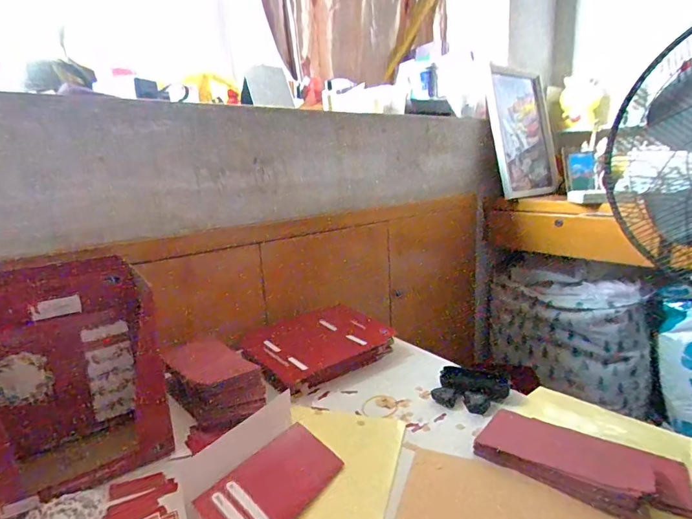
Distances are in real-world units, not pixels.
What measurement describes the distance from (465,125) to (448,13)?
558 mm

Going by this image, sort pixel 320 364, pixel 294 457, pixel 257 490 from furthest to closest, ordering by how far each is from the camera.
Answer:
pixel 320 364 > pixel 294 457 > pixel 257 490

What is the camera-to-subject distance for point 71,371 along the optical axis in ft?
1.832

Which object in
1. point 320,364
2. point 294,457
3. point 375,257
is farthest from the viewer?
point 375,257

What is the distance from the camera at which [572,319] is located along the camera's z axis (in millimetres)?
1291

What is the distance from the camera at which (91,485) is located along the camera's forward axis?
1.641 ft

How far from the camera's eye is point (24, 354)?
0.532m

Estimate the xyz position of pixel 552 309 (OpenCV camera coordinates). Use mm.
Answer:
(666, 160, 1321)

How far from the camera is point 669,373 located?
1.226 m

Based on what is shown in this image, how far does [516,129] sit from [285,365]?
137.4 centimetres

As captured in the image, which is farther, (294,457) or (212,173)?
(212,173)

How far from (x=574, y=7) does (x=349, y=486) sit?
176.4 centimetres

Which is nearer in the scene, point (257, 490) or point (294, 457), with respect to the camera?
point (257, 490)

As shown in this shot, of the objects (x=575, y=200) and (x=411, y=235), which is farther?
(x=411, y=235)

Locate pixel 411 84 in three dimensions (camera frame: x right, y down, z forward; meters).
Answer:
(0.214, -0.573, 1.339)

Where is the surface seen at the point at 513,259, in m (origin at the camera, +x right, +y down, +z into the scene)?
(0.563, -0.001, 1.381)

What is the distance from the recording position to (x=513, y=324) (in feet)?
4.592

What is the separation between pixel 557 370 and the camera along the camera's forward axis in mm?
1347

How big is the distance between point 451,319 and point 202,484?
3.705 ft

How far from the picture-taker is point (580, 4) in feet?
4.780

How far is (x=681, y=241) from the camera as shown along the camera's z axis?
79.7 cm

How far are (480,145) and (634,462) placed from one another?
1051 millimetres

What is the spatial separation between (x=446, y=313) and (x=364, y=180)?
2.064ft
